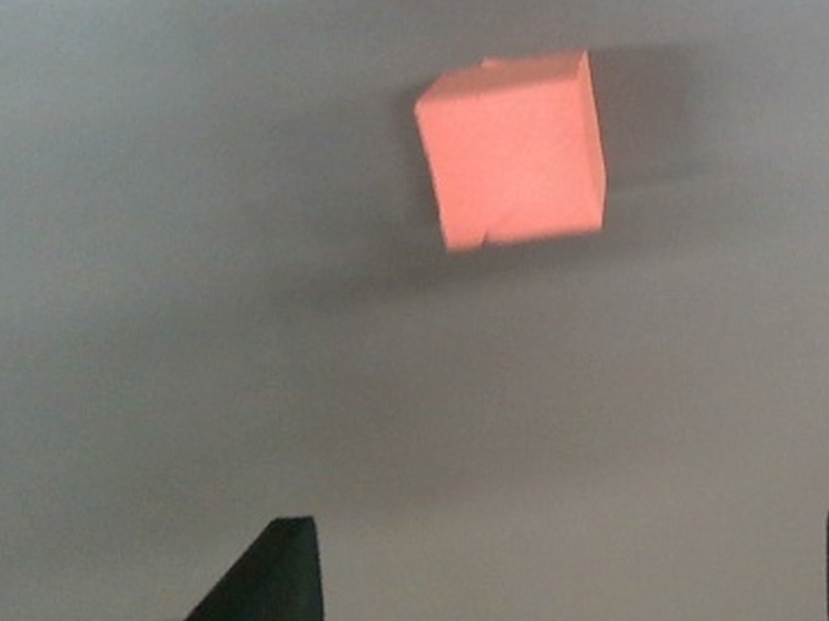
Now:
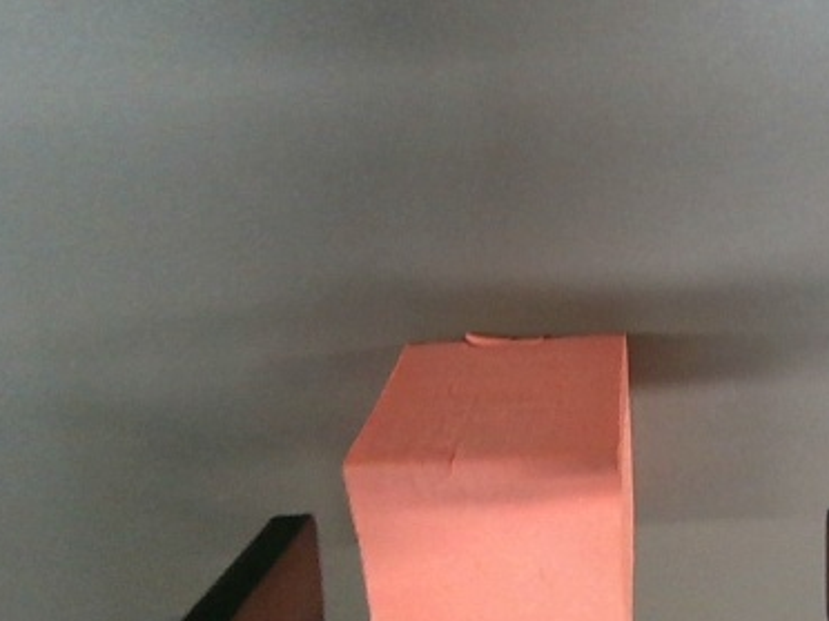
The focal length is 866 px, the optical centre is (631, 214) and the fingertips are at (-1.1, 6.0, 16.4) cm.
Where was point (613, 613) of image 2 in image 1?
[586, 186]
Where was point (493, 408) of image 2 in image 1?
[503, 81]
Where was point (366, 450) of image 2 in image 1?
[428, 100]
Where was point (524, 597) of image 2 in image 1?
[532, 184]
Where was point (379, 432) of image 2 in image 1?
[434, 95]
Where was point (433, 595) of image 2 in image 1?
[476, 190]
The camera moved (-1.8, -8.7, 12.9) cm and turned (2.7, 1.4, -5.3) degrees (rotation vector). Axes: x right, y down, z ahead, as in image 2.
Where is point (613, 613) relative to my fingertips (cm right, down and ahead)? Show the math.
In image 1: (586, 186)
Lens distortion: small
Without the rotation = (586, 186) rotated by (-2.7, -1.4, 5.3) degrees = (566, 222)
Shift in y = 222 − 613 = -391 px
Pixels from centre = 222 − 214 = 8 px
Depth = (focal length × move down − pixels from centre × move ahead) ÷ shift = (866 × (-8.7) − 8 × 12.9) ÷ (-391) = (-7534.2 − 103.2) ÷ (-391) = -7637.4 ÷ (-391) = 19.5 cm
Right of the camera = (x − centre x) × depth ÷ focal length = (613 − 631) × 19.5 ÷ 866 = -0.4 cm
Down from the camera = (y − centre y) × depth ÷ focal length = (613 − 214) × 19.5 ÷ 866 = 9.0 cm
From the fingertips = (right, down, depth) − fingertips = (-0.4, 9.0, 19.5) − (-1.1, 6.0, 16.4) = (0.7, 3.0, 3.1) cm
If I closed now, would that point be between the fingertips? no
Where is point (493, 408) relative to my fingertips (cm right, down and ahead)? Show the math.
In image 1: (503, 81)
Lens distortion: small
Without the rotation = (503, 81) rotated by (-2.7, -1.4, 5.3) degrees = (493, 110)
Shift in y = 110 − 408 = -298 px
Pixels from centre = 110 − 214 = -104 px
Depth = (focal length × move down − pixels from centre × move ahead) ÷ shift = (866 × (-8.7) − (-104) × 12.9) ÷ (-298) = (-7534.2 − (-1341.6)) ÷ (-298) = -6192.6 ÷ (-298) = 20.8 cm
Right of the camera = (x − centre x) × depth ÷ focal length = (493 − 631) × 20.8 ÷ 866 = -3.3 cm
Down from the camera = (y − centre y) × depth ÷ focal length = (408 − 214) × 20.8 ÷ 866 = 4.7 cm
From the fingertips = (right, down, depth) − fingertips = (-3.3, 4.7, 20.8) − (-1.1, 6.0, 16.4) = (-2.2, -1.3, 4.4) cm
If I closed now, would that point be between the fingertips? no
